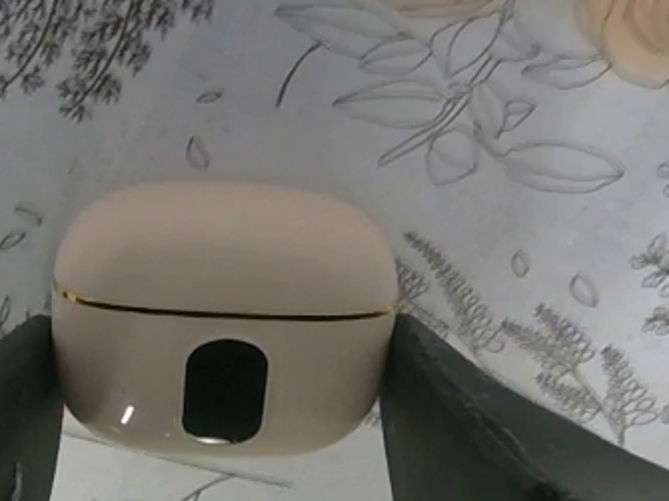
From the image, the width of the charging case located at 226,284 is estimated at 52 mm.
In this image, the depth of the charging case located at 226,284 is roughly 126 mm.
